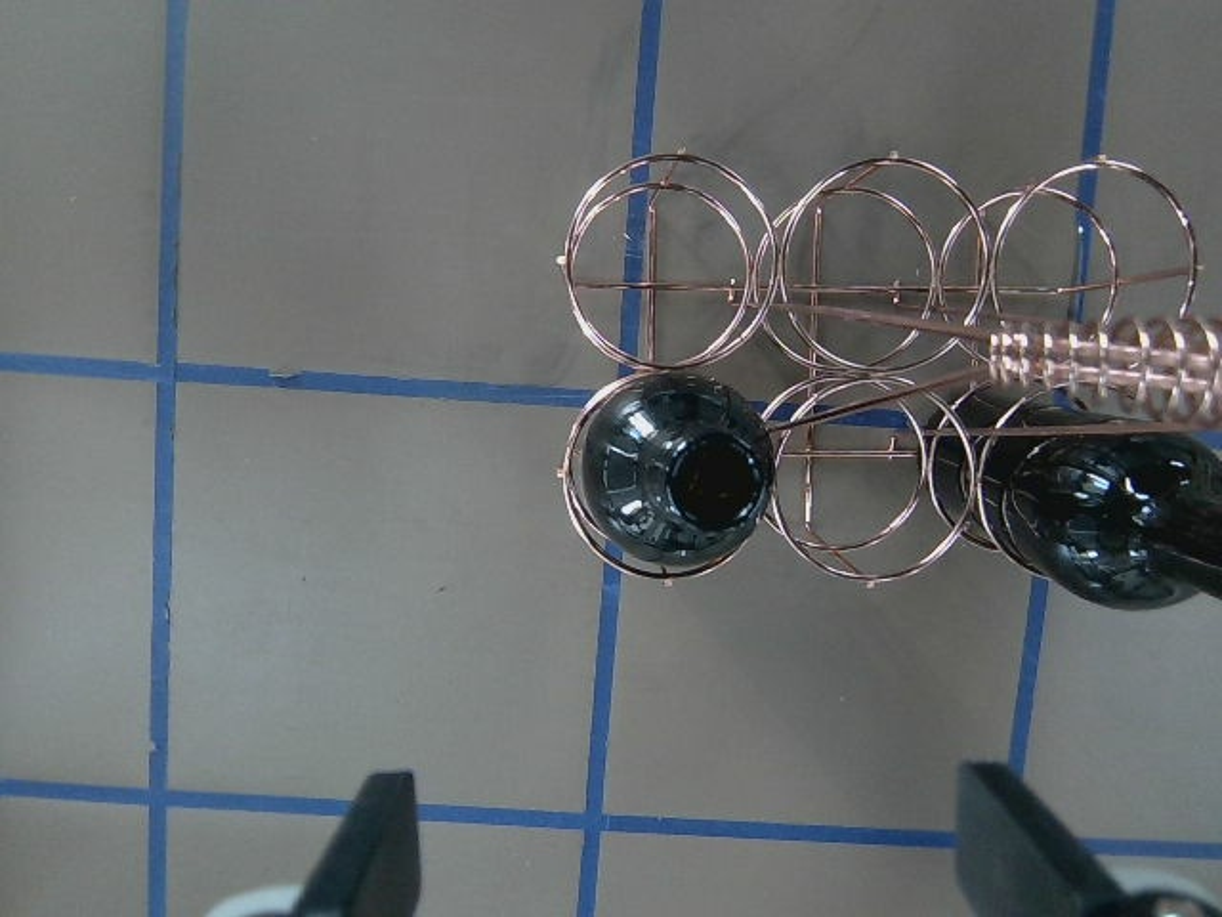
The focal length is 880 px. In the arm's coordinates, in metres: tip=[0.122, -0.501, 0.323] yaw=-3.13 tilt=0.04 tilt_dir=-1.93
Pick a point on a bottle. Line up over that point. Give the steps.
Bottle: pixel (676, 453)
Where the gripper would land: (631, 532)
Gap right in the picture ≈ 0.006 m
Gap up in the picture ≈ 0.057 m
Picture right, in the arm's axes = (cos(yaw), sin(yaw)) = (cos(-3.13), sin(-3.13)) = (-1.000, -0.012)
Picture up, in the arm's axes = (-sin(yaw), cos(yaw)) = (0.012, -1.000)
Move = gap right * picture right + gap up * picture up = 0.006 * (-1.000, -0.012) + 0.057 * (0.012, -1.000) = (-0.005, -0.057) m
Target = tip + move = (0.122, -0.501) + (-0.005, -0.057) = (0.117, -0.558) m
Distance to move = sqrt((-0.005)^2 + (-0.057)^2) = 0.057 m
Lined up already (within 0.02 m)? 0.057 >= 0.02, so no
